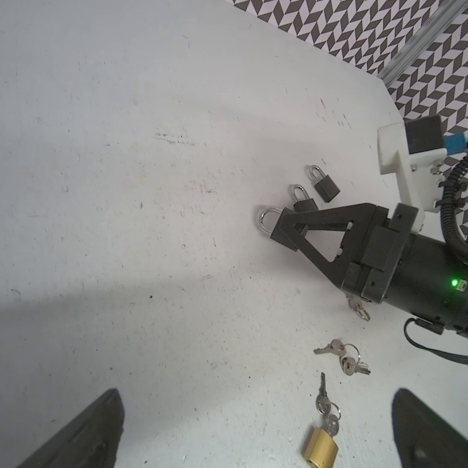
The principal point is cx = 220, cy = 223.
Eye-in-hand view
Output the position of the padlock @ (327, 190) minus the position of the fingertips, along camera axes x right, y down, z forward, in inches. 4.0, -5.0, 10.6
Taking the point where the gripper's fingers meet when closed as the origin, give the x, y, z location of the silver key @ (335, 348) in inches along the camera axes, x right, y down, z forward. 3.3, 1.6, 7.0
